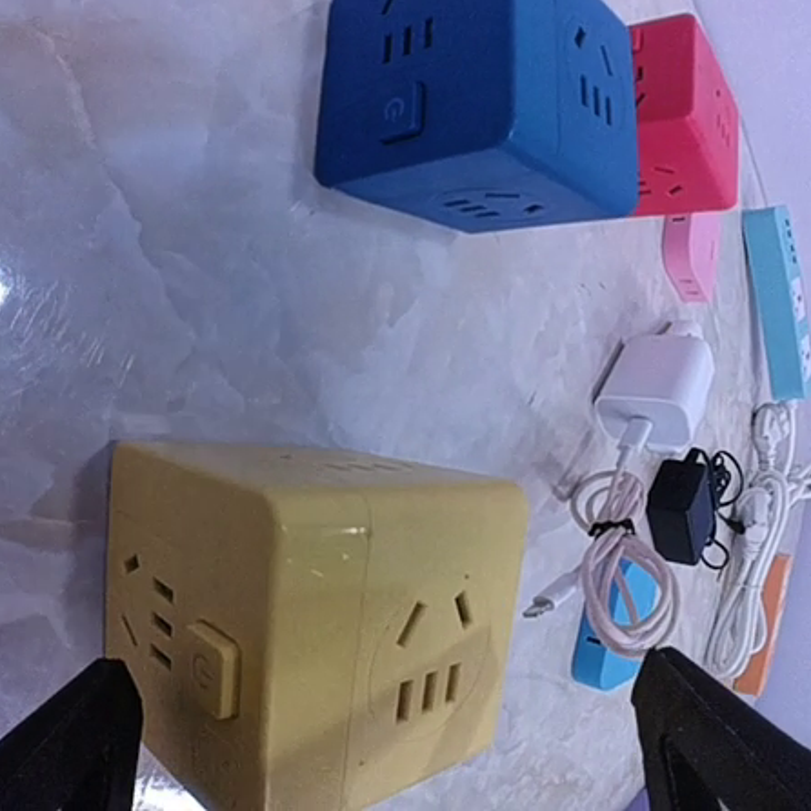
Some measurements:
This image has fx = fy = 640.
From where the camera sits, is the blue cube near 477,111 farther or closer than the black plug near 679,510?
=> Closer.
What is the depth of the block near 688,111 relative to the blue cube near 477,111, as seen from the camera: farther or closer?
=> Farther.
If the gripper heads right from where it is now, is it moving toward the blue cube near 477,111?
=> Yep.
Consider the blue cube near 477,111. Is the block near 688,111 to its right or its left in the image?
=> Right.
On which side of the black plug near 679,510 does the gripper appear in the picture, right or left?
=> Left.
